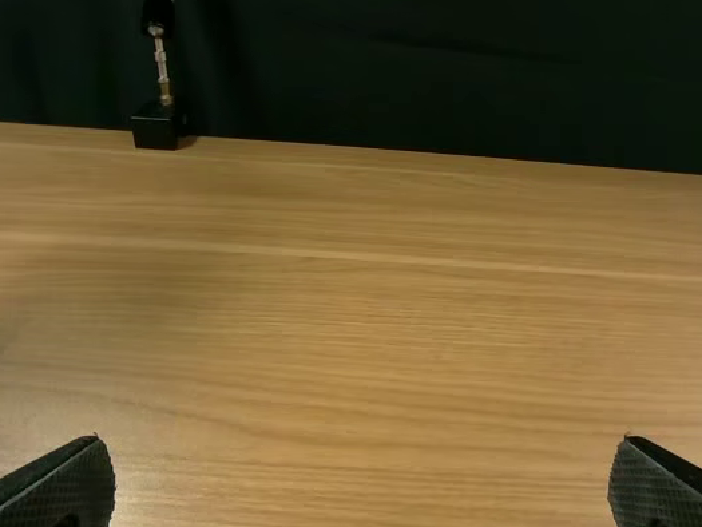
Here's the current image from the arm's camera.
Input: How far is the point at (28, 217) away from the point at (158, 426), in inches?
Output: Estimated: 10.6 in.
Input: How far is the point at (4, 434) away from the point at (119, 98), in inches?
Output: Estimated: 21.0 in.
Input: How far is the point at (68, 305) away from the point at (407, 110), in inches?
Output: Estimated: 18.9 in.
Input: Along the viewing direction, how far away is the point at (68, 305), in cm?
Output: 34.8 cm.
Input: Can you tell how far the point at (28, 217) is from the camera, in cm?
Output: Close to 44.0 cm.
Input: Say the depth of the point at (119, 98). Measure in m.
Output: Approximately 0.683 m.
